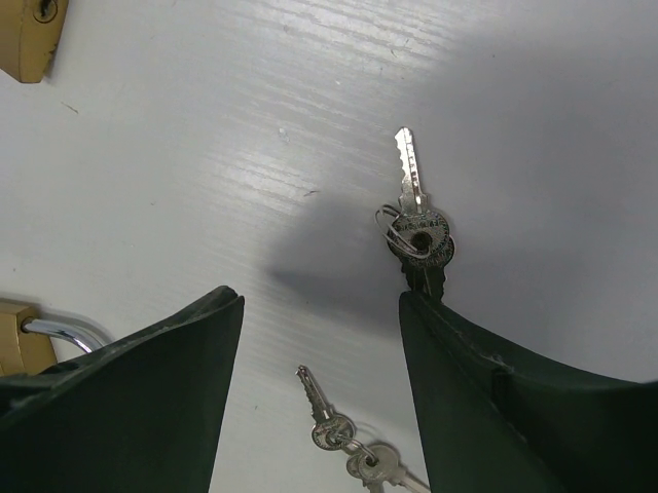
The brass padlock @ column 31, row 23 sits 141 millimeters from the gripper's fingertips.
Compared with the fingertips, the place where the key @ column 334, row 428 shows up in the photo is lower.
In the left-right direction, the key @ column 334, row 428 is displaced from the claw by 6 millimeters right.
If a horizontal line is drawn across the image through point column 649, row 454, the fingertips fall above it.
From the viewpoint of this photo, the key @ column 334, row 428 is 184 millimeters away.
